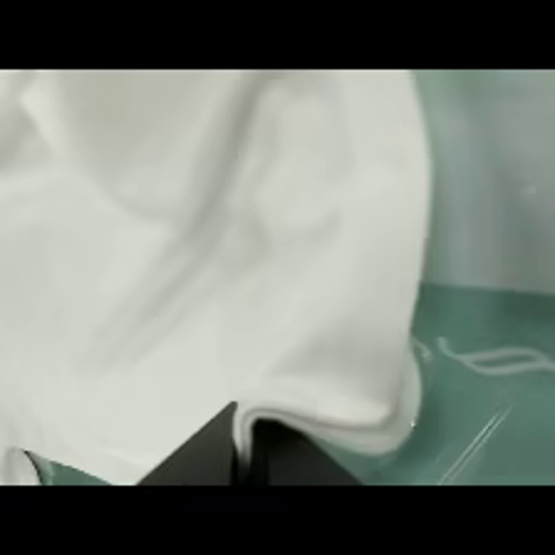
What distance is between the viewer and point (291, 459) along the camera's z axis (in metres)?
0.145

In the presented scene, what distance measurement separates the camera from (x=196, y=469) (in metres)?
0.137

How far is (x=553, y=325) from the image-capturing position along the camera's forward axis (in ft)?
0.468

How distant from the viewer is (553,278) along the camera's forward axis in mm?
137
